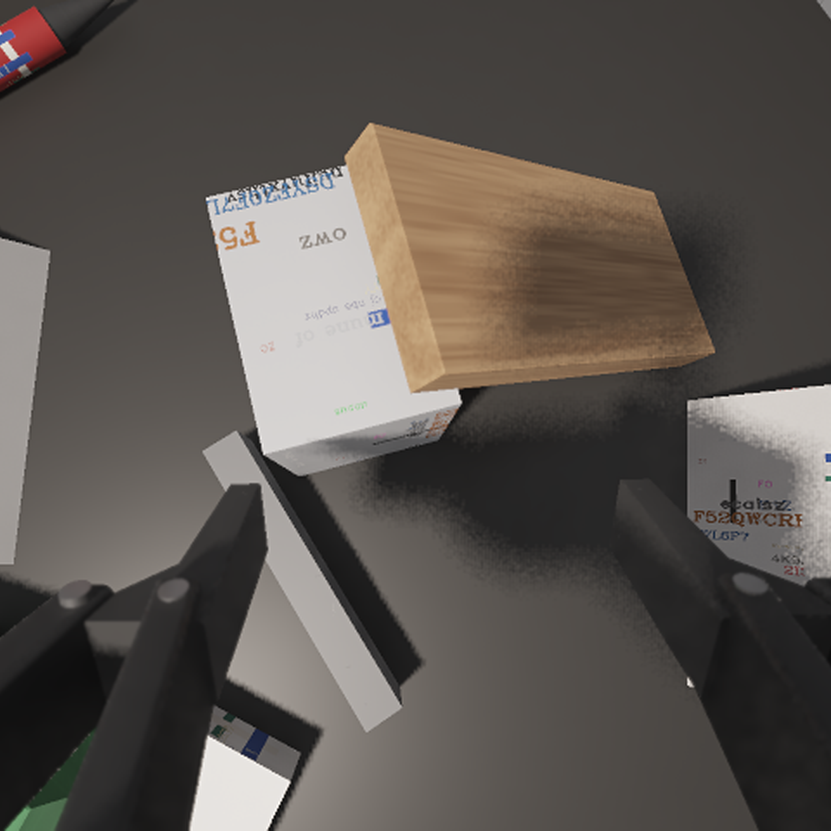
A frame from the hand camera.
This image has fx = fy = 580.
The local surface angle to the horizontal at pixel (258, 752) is 90°.
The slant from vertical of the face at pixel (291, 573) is 90°.
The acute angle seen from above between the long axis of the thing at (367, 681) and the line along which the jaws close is 58°.
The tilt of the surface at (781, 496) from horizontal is 52°.
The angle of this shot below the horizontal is 78°.
